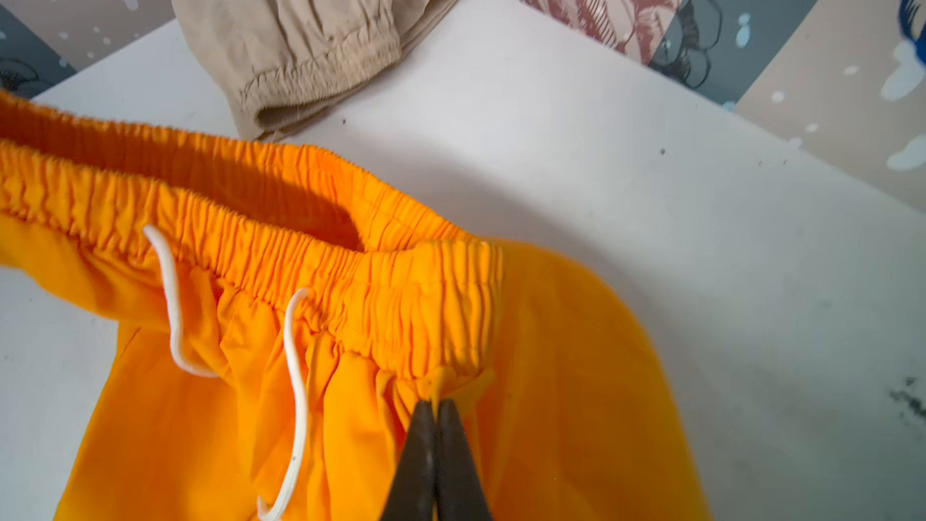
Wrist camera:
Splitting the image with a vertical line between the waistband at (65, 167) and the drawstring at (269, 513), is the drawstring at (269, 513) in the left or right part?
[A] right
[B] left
A
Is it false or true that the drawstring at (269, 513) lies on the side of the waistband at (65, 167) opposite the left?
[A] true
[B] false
A
